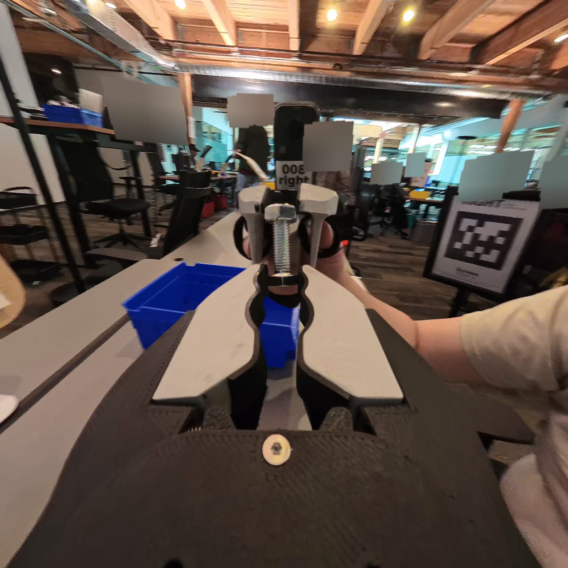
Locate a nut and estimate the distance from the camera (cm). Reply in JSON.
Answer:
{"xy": [282, 280], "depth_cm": 12.8}

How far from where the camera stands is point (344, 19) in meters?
4.15

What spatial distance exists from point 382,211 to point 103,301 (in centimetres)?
480.8

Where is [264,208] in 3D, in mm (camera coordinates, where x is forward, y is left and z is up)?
(125, 10, 39)

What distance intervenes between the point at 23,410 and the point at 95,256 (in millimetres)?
894

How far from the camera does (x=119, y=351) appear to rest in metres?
0.43

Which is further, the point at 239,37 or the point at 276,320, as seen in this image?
the point at 239,37

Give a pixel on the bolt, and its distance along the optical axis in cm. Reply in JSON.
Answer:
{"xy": [281, 243], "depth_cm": 13.0}

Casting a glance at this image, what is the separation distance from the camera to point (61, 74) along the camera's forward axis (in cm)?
497.2

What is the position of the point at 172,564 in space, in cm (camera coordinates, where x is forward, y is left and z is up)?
(3.7, 1.7, -4.4)

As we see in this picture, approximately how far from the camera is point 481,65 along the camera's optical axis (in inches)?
174.09

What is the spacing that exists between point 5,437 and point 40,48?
7.86 m

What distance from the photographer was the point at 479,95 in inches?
189.01

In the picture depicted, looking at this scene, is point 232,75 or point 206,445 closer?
point 206,445

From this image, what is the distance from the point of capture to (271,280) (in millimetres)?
129

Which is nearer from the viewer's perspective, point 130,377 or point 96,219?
point 130,377

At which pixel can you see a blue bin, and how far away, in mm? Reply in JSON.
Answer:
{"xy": [172, 302], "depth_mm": 530}

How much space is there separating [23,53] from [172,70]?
268.8 centimetres

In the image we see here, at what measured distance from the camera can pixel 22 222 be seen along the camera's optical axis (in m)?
3.56

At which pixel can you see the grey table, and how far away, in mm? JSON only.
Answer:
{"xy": [55, 332], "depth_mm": 465}

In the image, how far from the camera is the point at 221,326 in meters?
0.09
